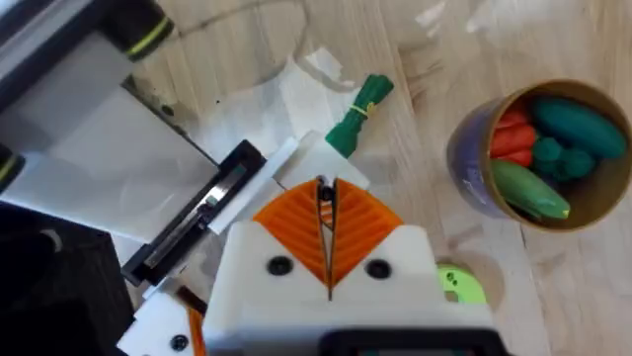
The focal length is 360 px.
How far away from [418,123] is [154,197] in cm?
31.3

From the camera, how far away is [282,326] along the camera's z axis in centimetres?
10.9

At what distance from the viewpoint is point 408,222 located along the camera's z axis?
417 millimetres

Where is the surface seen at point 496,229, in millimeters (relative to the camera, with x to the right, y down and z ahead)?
(207, 67, 425)

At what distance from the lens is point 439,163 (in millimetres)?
416

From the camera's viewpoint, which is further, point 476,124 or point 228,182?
point 476,124

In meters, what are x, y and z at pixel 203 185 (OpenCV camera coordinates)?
(-0.064, 0.007, 0.200)

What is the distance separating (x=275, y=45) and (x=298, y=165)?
8.61 inches

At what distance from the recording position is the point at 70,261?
42.44 inches

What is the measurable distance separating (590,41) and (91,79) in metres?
0.513

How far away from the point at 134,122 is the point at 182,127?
0.262 metres

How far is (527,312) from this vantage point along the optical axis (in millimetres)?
433

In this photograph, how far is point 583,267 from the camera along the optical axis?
43.6 centimetres

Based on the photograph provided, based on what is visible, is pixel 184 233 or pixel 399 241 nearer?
pixel 399 241

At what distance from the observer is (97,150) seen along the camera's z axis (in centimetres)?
13.7

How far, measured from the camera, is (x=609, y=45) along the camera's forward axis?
1.399ft

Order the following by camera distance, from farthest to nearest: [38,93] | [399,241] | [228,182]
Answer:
[228,182], [399,241], [38,93]

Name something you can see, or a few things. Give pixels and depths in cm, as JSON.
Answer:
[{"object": "green leafy vegetable", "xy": [357, 114], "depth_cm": 38.8}, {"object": "bucket", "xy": [474, 163], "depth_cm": 34.5}]
